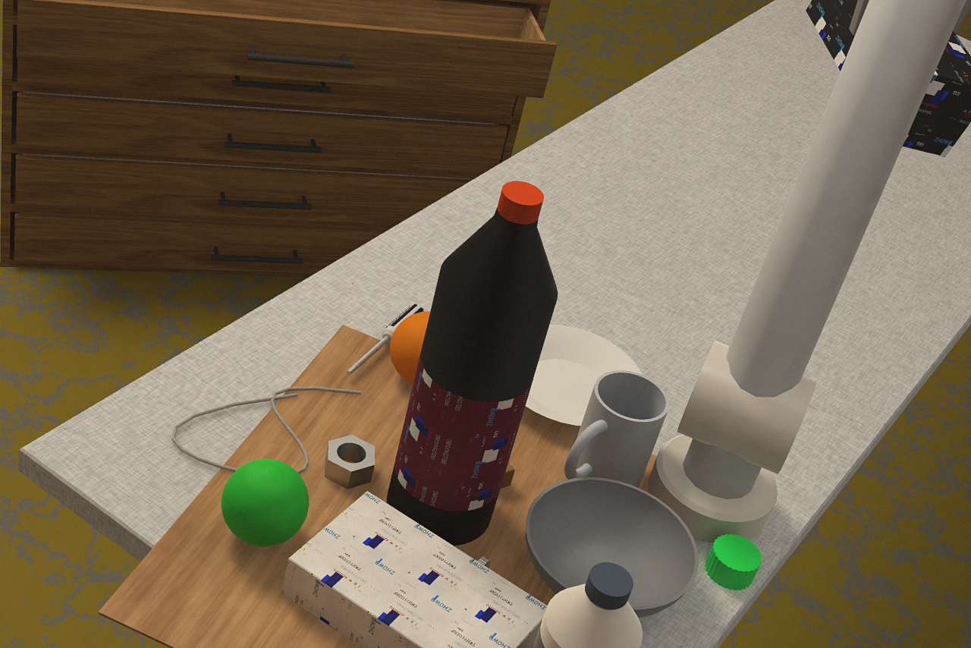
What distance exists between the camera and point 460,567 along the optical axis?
3.601ft

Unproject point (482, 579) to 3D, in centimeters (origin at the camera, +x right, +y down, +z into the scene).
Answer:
(-0.3, 19.1, 109.2)

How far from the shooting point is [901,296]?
5.289 ft

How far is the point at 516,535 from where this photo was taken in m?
1.193

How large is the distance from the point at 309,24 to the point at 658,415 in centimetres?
125.6

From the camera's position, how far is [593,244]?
1564 millimetres

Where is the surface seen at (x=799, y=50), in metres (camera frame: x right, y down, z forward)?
(0.446, -0.389, 2.074)

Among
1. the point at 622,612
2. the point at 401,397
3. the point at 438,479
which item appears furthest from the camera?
the point at 401,397

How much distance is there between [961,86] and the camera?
1221 millimetres

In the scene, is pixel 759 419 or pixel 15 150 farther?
pixel 15 150

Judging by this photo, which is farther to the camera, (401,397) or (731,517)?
(401,397)

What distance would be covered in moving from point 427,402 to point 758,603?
139.9cm

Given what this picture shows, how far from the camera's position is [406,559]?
1092 mm

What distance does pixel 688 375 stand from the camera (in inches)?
55.76

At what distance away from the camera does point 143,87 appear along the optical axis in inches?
95.96

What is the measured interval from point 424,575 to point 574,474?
0.611ft

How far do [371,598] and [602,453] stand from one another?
10.38 inches
